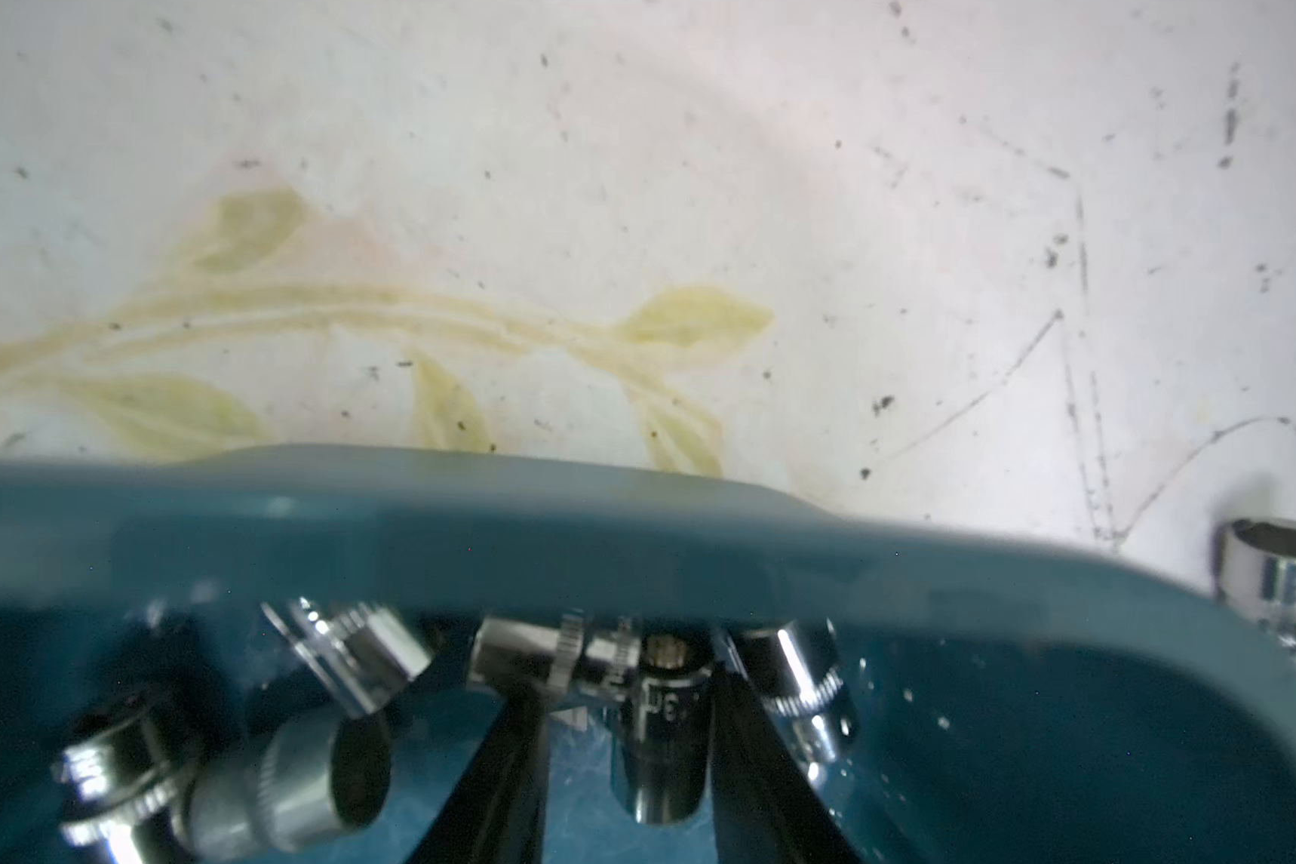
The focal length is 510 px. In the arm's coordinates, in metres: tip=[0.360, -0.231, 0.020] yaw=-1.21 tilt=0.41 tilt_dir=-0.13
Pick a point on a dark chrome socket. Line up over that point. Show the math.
Dark chrome socket: at (664, 745)
Going straight down, the gripper lands at: (632, 705)
Gap right in the image ≈ 0.001 m
Gap up in the image ≈ 0.004 m
Image right, in the arm's axes = (cos(yaw), sin(yaw)) = (cos(-1.21), sin(-1.21)) = (0.353, -0.936)
Image up, in the arm's axes = (-sin(yaw), cos(yaw)) = (0.936, 0.353)
Move = gap right × image right + gap up × image up = 0.001 × (0.353, -0.936) + 0.004 × (0.936, 0.353) = (0.004, 0.000) m
Target = tip + move = (0.360, -0.231) + (0.004, 0.000) = (0.364, -0.231) m
Distance to move = √(0.004² + 0.000²) = 0.004 m
Lined up before moving (within 0.02 m)? 0.004 < 0.02, so yes
